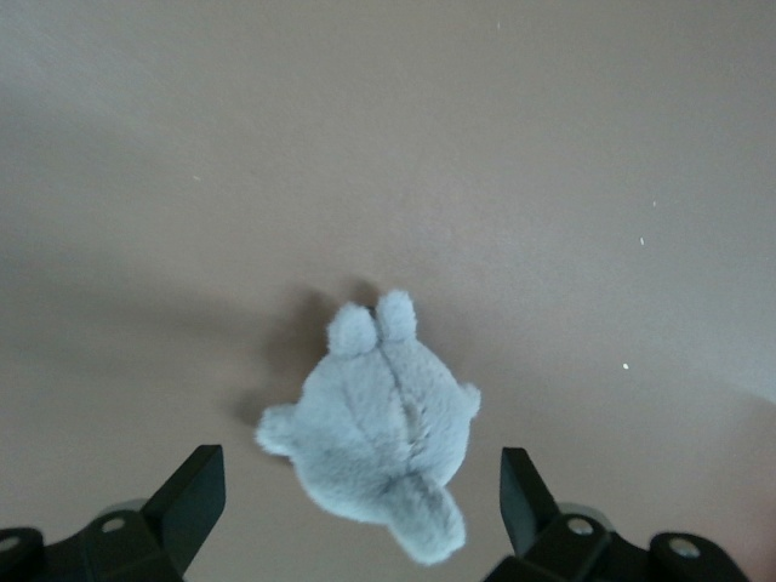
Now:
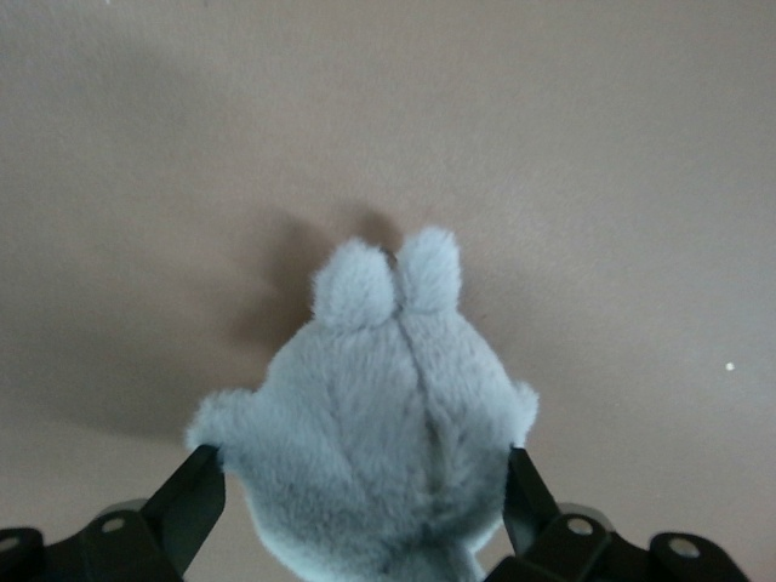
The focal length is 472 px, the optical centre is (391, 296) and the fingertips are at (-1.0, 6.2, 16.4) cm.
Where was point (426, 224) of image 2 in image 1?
[393, 288]
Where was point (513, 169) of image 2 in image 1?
[451, 247]
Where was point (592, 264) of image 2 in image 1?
[513, 304]
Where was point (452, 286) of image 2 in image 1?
[411, 324]
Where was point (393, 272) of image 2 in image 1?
[374, 319]
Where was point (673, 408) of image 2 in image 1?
[588, 398]
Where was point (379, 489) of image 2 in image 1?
[379, 442]
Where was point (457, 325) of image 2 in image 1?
[416, 347]
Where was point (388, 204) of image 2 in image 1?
[370, 277]
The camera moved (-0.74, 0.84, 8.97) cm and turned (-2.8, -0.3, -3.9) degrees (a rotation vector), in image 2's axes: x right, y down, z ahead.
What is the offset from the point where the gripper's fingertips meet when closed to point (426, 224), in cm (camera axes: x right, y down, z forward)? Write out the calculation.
In image 1: (393, 288)
Lens distortion: small
Without the rotation = (393, 288) rotated by (2.8, 0.3, 3.9) degrees = (397, 265)
Parallax in y = 265 − 224 = 41 px
Pixels from centre = 265 − 296 = -31 px
Depth = (focal length × move down − pixels from centre × move ahead) / parallax = (472 × 0.84 − (-31) × 8.97) / 41 = (396.48 − (-278.07)) / 41 = 674.55 / 41 = 16.5 cm
Right of the camera = (x − centre x) × depth / focal length = (426 − 391) × 16.5 / 472 = 1.2 cm
Down from the camera = (y − centre y) × depth / focal length = (224 − 296) × 16.5 / 472 = -2.5 cm
Offset = (right, down, depth) − fingertips = (1.2, -2.5, 16.5) − (-1.0, 6.2, 16.4) = (2.2, -8.7, 0.1) cm
Would closing now pinch that exact spot? no
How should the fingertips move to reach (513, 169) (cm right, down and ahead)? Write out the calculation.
In image 1: (451, 247)
Lens distortion: small
Without the rotation = (451, 247) rotated by (2.8, 0.3, 3.9) degrees = (458, 228)
Parallax in y = 228 − 169 = 59 px
Pixels from centre = 228 − 296 = -68 px
Depth = (focal length × move down − pixels from centre × move ahead) / parallax = (472 × 0.84 − (-68) × 8.97) / 59 = (396.48 − (-609.96)) / 59 = 1006.44 / 59 = 17.1 cm
Right of the camera = (x − centre x) × depth / focal length = (513 − 391) × 17.1 / 472 = 4.4 cm
Down from the camera = (y − centre y) × depth / focal length = (169 − 296) × 17.1 / 472 = -4.6 cm
Offset = (right, down, depth) − fingertips = (4.4, -4.6, 17.1) − (-1.0, 6.2, 16.4) = (5.4, -10.8, 0.7) cm
Would closing now pinch that exact spot? no
